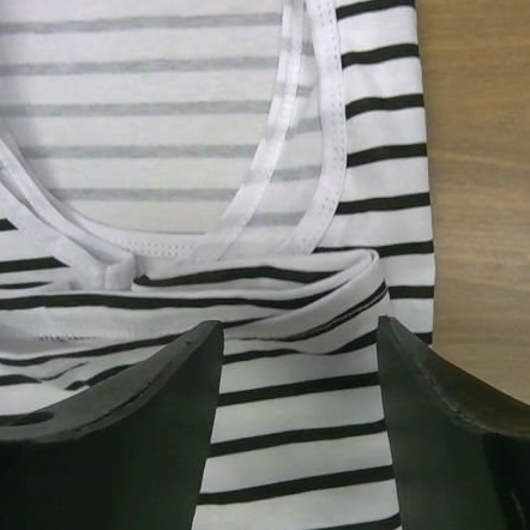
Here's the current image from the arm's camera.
- Compared to the striped fabric seen at (181, 154), is the neckline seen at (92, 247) more to the left or to the right in this photo?
- Left
- Where is the striped fabric seen at (181, 154) vertically in the frame compared to the neckline, up or down?
- Up
